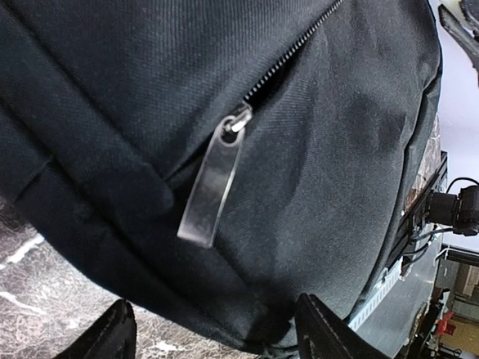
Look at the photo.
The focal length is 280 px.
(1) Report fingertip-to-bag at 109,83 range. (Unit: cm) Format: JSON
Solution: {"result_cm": 8.4}
